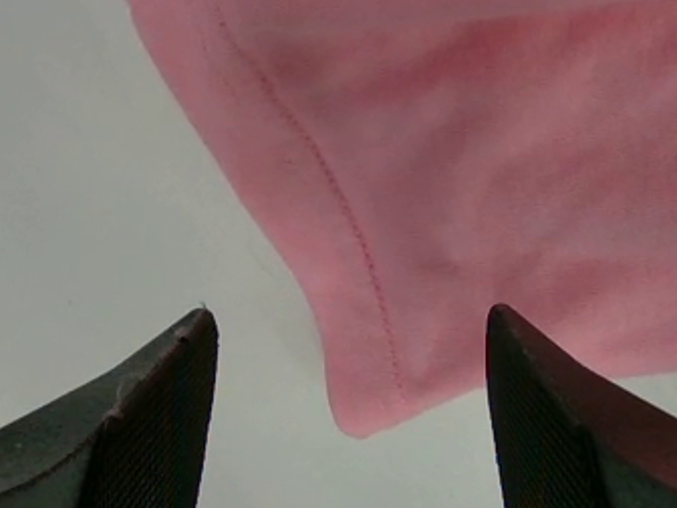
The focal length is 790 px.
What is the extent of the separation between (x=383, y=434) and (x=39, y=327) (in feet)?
0.345

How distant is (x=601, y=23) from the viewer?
0.133m

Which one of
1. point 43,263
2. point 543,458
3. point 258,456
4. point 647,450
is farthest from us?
point 258,456

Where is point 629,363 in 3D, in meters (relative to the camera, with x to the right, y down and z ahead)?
(0.064, 0.024, 0.174)

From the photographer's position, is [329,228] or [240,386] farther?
[240,386]

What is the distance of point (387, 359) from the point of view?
7.41 inches

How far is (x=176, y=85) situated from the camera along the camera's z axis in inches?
6.29

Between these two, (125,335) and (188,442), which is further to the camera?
(125,335)

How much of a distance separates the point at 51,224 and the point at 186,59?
0.073 metres

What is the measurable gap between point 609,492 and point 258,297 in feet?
0.432

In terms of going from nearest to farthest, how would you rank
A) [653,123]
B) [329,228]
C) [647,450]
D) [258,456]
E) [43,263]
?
[647,450]
[653,123]
[329,228]
[43,263]
[258,456]

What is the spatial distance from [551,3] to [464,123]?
0.028 meters

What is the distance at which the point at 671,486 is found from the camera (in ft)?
0.234

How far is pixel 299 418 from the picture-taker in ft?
0.754

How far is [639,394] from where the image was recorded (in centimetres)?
18.9

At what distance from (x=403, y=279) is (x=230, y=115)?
5.3 cm

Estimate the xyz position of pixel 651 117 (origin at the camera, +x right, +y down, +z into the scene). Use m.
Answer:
(0.057, -0.025, 0.141)

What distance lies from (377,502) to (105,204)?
12.5cm

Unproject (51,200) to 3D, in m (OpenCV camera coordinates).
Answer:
(-0.072, -0.013, 0.198)

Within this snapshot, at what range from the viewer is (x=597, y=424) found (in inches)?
3.64

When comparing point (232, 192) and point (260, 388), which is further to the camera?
point (260, 388)

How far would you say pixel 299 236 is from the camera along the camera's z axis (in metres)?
0.178

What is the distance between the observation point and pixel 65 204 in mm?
198
